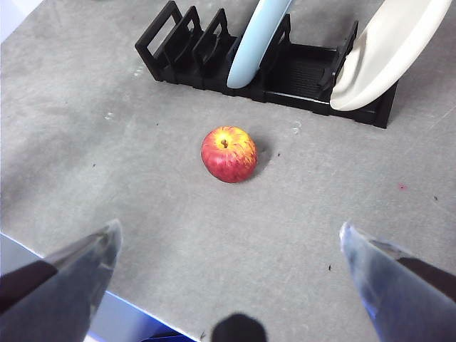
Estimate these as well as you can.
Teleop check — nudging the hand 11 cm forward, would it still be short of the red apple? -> Yep.
